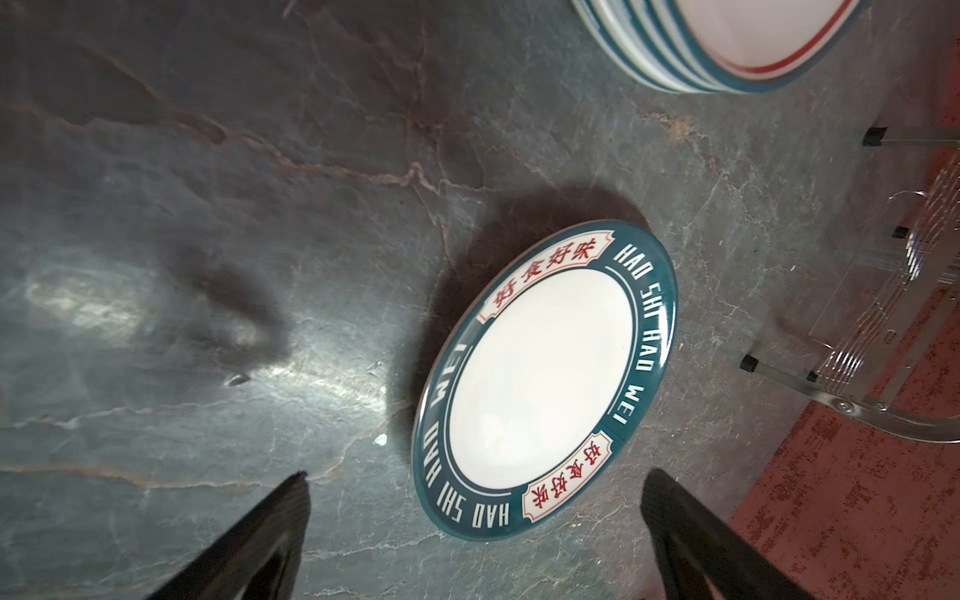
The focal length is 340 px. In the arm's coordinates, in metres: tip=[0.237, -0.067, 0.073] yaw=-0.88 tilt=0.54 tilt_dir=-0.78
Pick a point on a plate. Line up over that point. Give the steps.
Plate: at (545, 378)
Spot straight below the gripper: (400, 367)
Gap right in the image: about 0.076 m
Gap up in the image: about -0.029 m
Image right, in the arm's axes = (cos(yaw), sin(yaw)) = (cos(-0.88), sin(-0.88)) = (0.637, -0.771)
Image up, in the arm's axes = (-sin(yaw), cos(yaw)) = (0.771, 0.637)
Move = gap right * image right + gap up * image up = 0.076 * (0.637, -0.771) + (-0.029) * (0.771, 0.637) = (0.026, -0.077) m
Goal = tip + move = (0.237, -0.067) + (0.026, -0.077) = (0.263, -0.144) m
Distance to move = sqrt(0.026^2 + (-0.077)^2) = 0.081 m
Lined up to begin with (within 0.02 m)? 0.081 >= 0.02, so no
